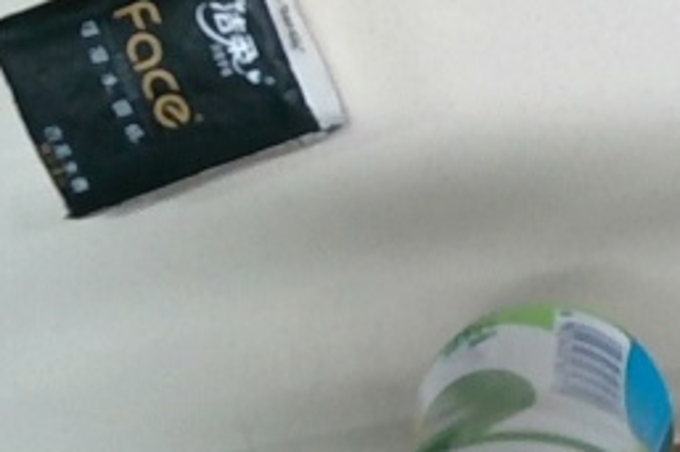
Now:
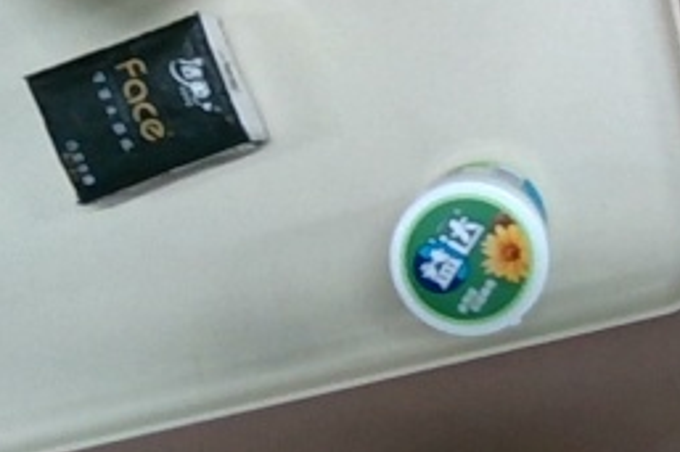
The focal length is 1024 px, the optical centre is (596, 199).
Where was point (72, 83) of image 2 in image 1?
[50, 38]
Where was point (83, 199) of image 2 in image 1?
[74, 212]
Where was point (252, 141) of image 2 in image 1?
[323, 127]
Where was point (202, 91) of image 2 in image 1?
[246, 52]
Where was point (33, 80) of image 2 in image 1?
out of view
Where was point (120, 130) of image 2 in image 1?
[124, 112]
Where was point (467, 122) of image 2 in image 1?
[645, 101]
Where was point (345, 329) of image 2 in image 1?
hidden
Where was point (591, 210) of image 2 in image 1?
out of view
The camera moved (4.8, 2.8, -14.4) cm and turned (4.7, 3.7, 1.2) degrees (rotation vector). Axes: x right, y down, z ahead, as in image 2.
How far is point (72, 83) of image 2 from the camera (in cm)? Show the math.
Same point in image 1: (50, 38)
Lens distortion: small
Corrected for the turn = (50, 38) rotated by (-4.7, -3.7, -1.2) degrees = (-35, 131)
Shift in x = -35 − 72 = -107 px
Pixels from centre = -35 − 596 = -631 px
Depth = (focal length × move right − pixels from centre × move ahead) / shift = (1024 × 4.8 − (-631) × (-14.4)) / (-107) = (4915.2 − 9086.4) / (-107) = -4171.2 / (-107) = 39.0 cm
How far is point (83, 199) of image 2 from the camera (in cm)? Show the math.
Same point in image 1: (74, 212)
Lens distortion: small
Corrected for the turn = (74, 212) rotated by (-4.7, -3.7, -1.2) degrees = (-14, 310)
Shift in y = 310 − 199 = 111 px
Pixels from centre = 310 − 199 = 111 px
Depth = (focal length × move down − pixels from centre × move ahead) / shift = (1024 × 2.8 − 111 × (-14.4)) / 111 = (2867.2 − (-1598.4)) / 111 = 4465.6 / 111 = 40.2 cm
